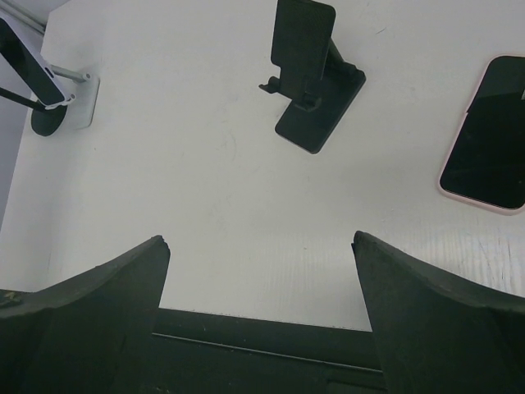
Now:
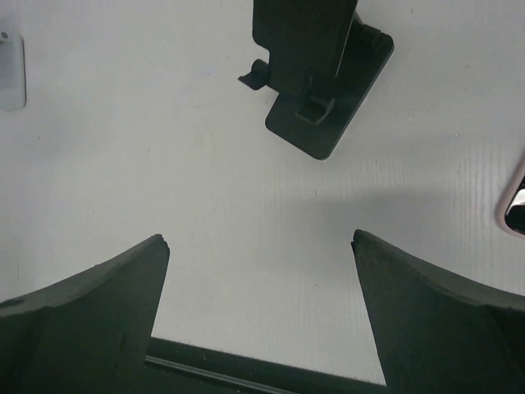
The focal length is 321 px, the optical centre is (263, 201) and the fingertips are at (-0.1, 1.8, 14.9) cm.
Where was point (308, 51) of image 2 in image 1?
[304, 64]
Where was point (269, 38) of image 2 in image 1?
[281, 59]
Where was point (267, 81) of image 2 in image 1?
[278, 89]
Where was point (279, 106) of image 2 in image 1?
[285, 115]
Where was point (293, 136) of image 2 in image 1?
[294, 135]
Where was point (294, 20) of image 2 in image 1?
[296, 45]
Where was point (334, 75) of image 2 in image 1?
[320, 78]
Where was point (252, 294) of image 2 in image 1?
[252, 262]
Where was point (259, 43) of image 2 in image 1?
[274, 63]
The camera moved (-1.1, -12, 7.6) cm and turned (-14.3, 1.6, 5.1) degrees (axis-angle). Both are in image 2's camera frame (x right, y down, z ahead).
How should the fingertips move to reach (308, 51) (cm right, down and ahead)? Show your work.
Match in image 1: (304, 64)
Lens distortion: small
Corrected for the turn = (304, 64) rotated by (14.3, -1.6, -5.1) degrees = (282, -47)
Shift in y = -47 - 51 = -98 px
Pixels from centre = -47 - 201 = -248 px
Depth = (focal length * move down - pixels from centre * move ahead) / shift = (321 * (-12) - (-248) * 7.6) / (-98) = (-3852 - (-1884.8)) / (-98) = -1967.2 / (-98) = 20.1 cm
Right of the camera = (x - centre x) * depth / focal length = (308 - 263) * 20.1 / 321 = 2.8 cm
Down from the camera = (y - centre y) * depth / focal length = (51 - 201) * 20.1 / 321 = -9.4 cm
Offset = (right, down, depth) - fingertips = (2.8, -9.4, 20.1) - (-0.1, 1.8, 14.9) = (2.9, -11.2, 5.2) cm
Would the fingertips close on that exact spot? no
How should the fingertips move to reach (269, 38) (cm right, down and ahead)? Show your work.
Match in image 1: (281, 59)
Lens distortion: small
Corrected for the turn = (281, 59) rotated by (14.3, -1.6, -5.1) degrees = (255, -52)
Shift in y = -52 - 38 = -90 px
Pixels from centre = -52 - 201 = -253 px
Depth = (focal length * move down - pixels from centre * move ahead) / shift = (321 * (-12) - (-253) * 7.6) / (-90) = (-3852 - (-1922.8)) / (-90) = -1929.2 / (-90) = 21.4 cm
Right of the camera = (x - centre x) * depth / focal length = (269 - 263) * 21.4 / 321 = 0.4 cm
Down from the camera = (y - centre y) * depth / focal length = (38 - 201) * 21.4 / 321 = -10.9 cm
Offset = (right, down, depth) - fingertips = (0.4, -10.9, 21.4) - (-0.1, 1.8, 14.9) = (0.5, -12.7, 6.5) cm
Would the fingertips close on that exact spot? no
